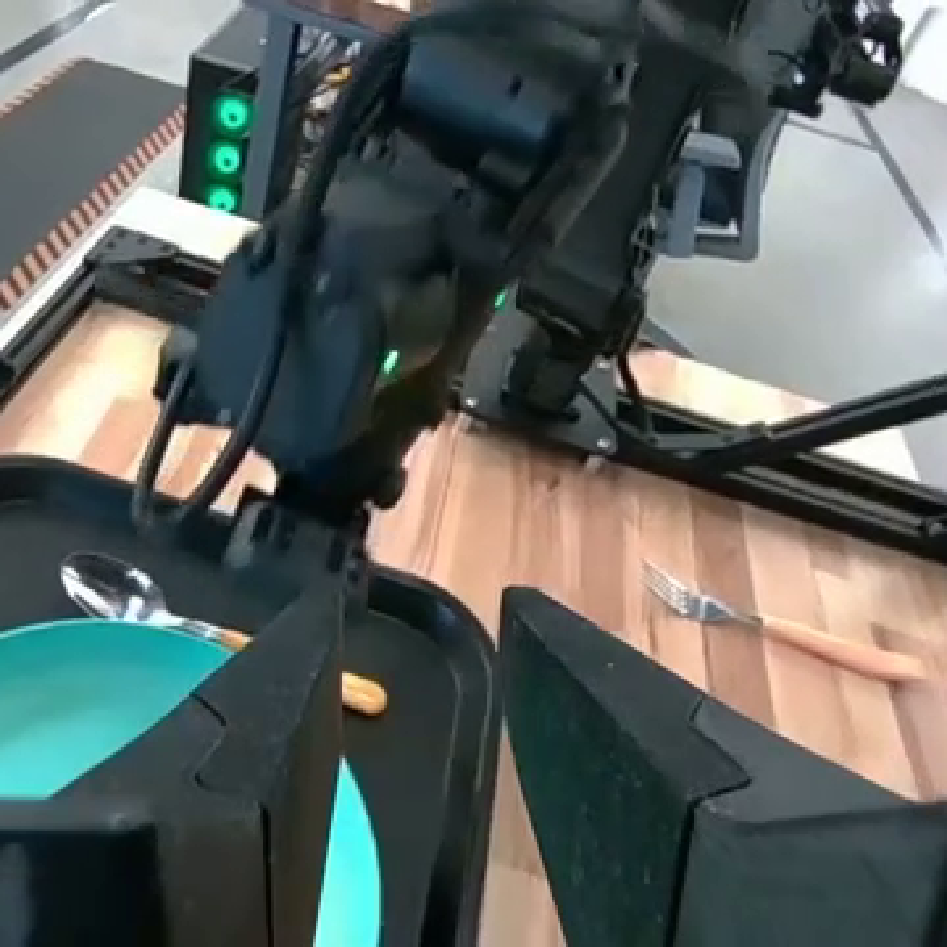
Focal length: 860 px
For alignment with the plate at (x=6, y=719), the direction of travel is left.
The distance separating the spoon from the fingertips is 40.3 centimeters.
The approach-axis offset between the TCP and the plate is 25.5 centimeters.
